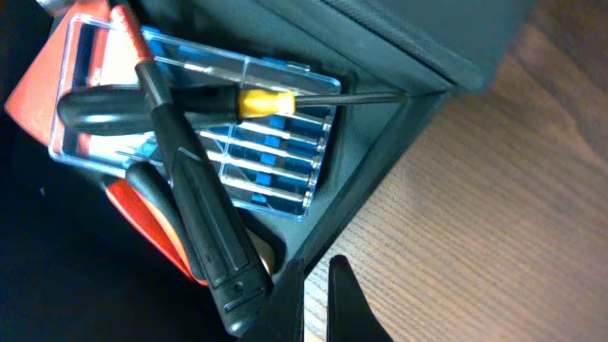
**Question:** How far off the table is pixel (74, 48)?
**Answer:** Its height is 3.0 centimetres.

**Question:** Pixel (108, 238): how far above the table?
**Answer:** Its height is 0.0 centimetres.

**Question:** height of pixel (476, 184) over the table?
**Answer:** It's 0.0 centimetres up.

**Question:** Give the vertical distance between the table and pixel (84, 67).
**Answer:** Its height is 2.7 centimetres.

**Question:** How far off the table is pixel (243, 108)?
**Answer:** Its height is 4.3 centimetres.

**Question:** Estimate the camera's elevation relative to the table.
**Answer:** It's 16.4 centimetres up.

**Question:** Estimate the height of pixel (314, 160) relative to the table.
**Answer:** It's 1.7 centimetres up.

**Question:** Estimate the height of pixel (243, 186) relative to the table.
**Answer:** Its height is 2.3 centimetres.

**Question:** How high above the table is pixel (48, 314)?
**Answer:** It's 5.3 centimetres up.

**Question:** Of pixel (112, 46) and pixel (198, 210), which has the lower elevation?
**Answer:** It's pixel (112, 46).

